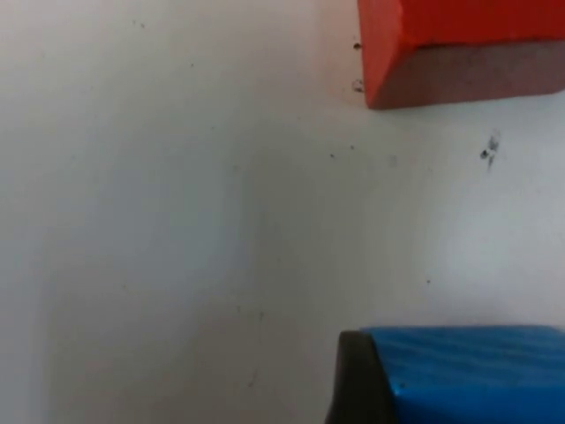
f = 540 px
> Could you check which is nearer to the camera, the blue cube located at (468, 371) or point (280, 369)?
the blue cube located at (468, 371)
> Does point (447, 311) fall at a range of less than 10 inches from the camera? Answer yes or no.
yes
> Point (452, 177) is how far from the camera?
6.0 inches
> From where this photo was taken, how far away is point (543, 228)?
5.9 inches
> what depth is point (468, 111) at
6.0 inches
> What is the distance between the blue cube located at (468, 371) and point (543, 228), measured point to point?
2.5 inches
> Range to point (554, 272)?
5.9 inches
